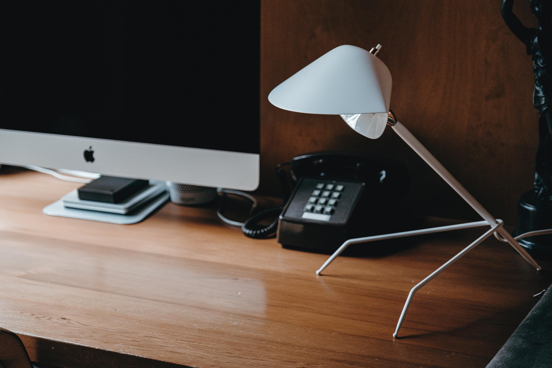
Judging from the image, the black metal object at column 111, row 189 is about 140mm long.
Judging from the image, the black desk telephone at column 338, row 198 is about 266mm long.
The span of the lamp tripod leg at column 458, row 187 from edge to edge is 15mm.
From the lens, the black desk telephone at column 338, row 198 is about 1283mm away.
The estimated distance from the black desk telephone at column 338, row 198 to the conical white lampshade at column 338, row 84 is 364mm.
